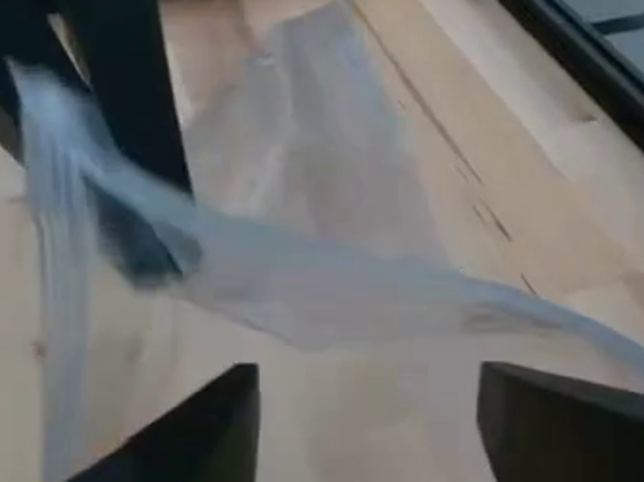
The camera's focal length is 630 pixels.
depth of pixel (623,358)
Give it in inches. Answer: 10.3 in.
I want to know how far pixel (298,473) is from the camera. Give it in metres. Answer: 0.226 m.
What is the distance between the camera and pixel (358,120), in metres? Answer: 0.361 m.
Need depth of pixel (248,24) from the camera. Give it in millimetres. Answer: 426 mm.
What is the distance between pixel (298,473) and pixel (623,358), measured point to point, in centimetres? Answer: 14.6 cm.
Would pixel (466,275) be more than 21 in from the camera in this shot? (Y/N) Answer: N.
